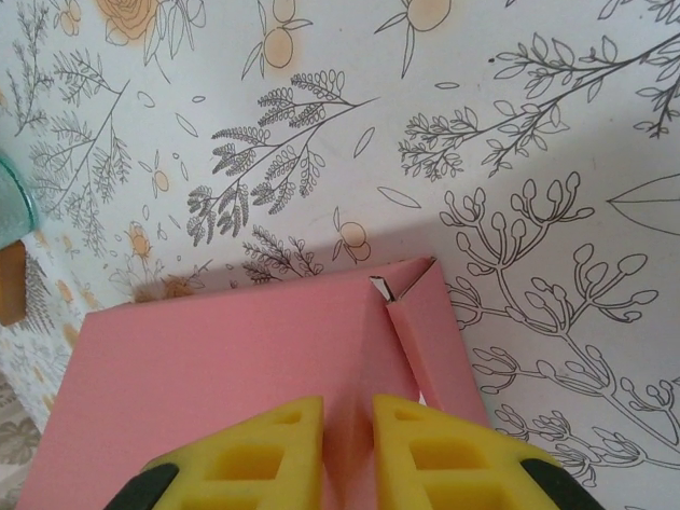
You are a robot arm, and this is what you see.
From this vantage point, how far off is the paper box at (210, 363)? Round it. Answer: The camera's distance to the paper box at (210, 363) comes out to 14 centimeters.
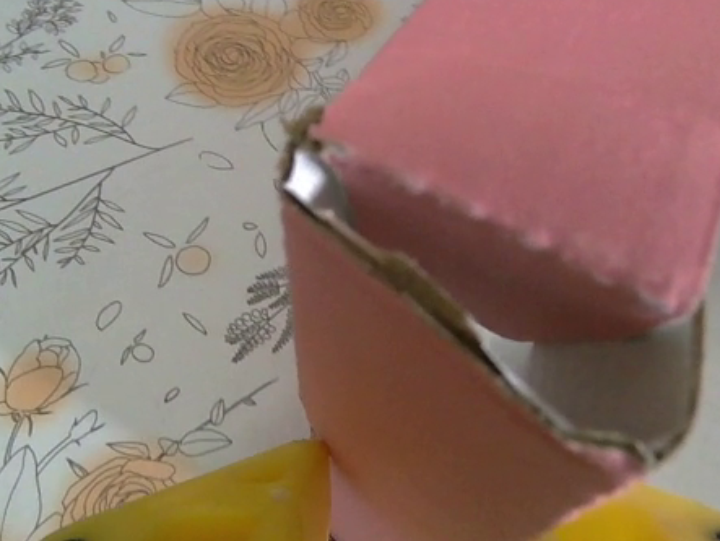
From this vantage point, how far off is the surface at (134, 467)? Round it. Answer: The camera's distance to the surface at (134, 467) comes out to 15 centimeters.
